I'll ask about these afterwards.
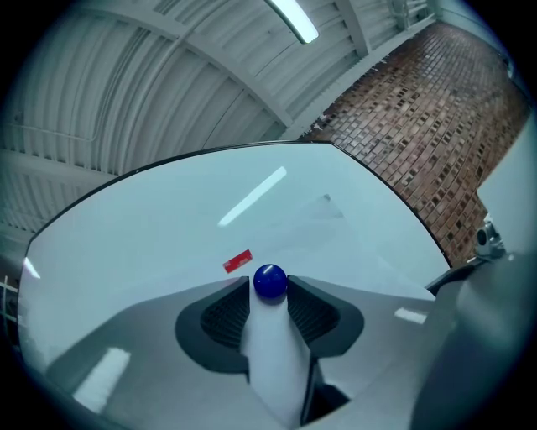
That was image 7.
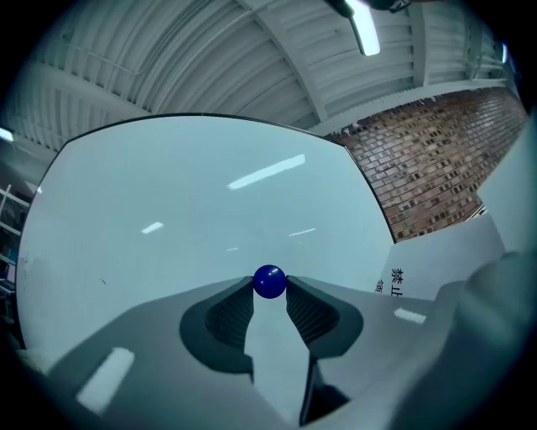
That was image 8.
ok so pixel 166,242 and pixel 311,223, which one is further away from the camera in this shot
pixel 311,223

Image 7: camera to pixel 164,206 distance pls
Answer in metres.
0.162 m

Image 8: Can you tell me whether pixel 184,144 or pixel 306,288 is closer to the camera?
pixel 306,288

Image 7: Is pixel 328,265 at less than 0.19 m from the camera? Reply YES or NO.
YES

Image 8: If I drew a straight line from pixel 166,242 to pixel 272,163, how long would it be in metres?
0.255 m

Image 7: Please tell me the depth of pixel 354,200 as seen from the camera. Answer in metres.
0.210 m

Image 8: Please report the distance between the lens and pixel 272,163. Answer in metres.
0.278 m

